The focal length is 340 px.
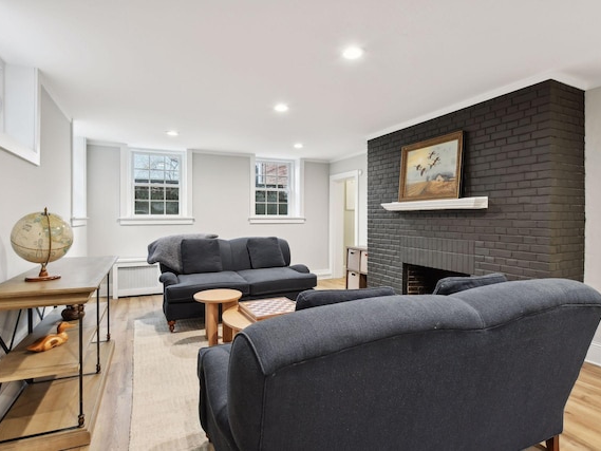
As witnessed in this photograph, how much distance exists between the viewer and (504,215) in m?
3.14

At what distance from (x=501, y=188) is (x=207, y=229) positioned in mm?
4447

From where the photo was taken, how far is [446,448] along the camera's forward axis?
1.33 m

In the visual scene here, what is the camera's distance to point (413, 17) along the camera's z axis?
2003mm

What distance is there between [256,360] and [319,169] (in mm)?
6183

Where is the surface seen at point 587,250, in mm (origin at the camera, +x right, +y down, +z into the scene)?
(2501, 221, 3042)

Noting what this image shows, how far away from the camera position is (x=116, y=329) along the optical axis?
12.2 feet

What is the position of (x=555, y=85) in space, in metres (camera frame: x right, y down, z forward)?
(2.08, -1.15, 2.85)

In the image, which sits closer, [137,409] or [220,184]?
[137,409]

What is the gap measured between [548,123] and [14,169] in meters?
4.01

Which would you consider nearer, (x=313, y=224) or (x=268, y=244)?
(x=268, y=244)

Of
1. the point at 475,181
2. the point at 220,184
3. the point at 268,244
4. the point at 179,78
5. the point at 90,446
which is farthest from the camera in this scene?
the point at 220,184

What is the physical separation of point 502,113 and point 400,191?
1344 millimetres

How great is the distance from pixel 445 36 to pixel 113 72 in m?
2.50

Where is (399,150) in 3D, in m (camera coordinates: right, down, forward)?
(1.25, -0.95, 4.32)

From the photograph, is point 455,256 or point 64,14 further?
point 455,256

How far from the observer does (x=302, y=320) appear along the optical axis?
1014mm

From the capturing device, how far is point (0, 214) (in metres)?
1.97

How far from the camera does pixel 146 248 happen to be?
5467mm

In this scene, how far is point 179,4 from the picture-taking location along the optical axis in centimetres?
185

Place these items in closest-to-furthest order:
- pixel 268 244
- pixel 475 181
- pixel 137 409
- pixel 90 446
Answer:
pixel 90 446 < pixel 137 409 < pixel 475 181 < pixel 268 244

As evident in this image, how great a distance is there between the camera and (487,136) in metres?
3.30

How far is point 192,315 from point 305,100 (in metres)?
2.57
